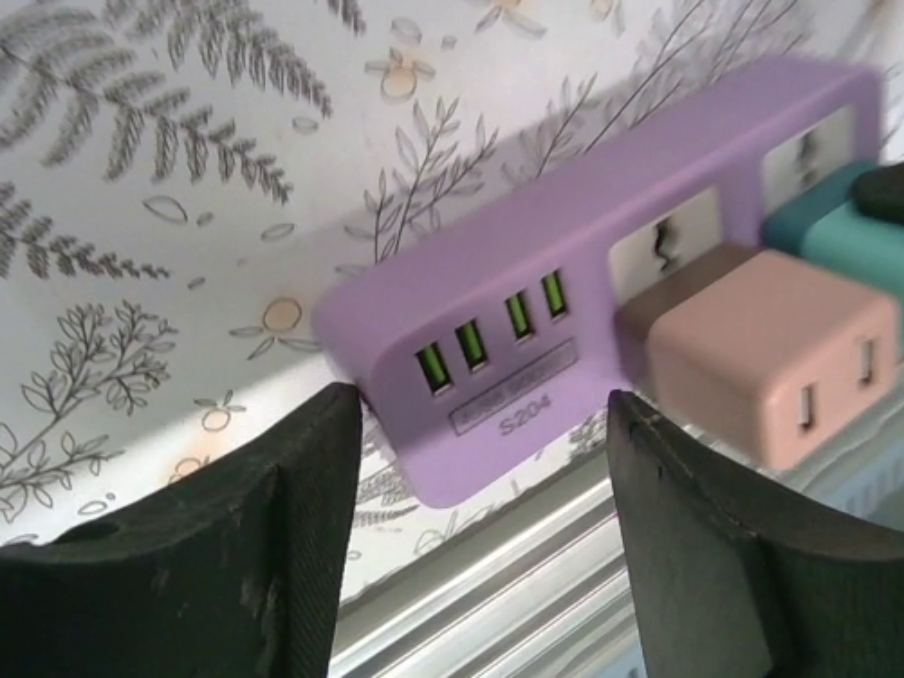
Q: For the pink plug near <755, 348> and the teal plug near <888, 267>, which is farther from the gripper's fingertips?
A: The teal plug.
Q: Which side of the image would the pink plug near <755, 348> move toward on its way to the purple socket strip near <504, 365>, the left or the right?
A: Left.
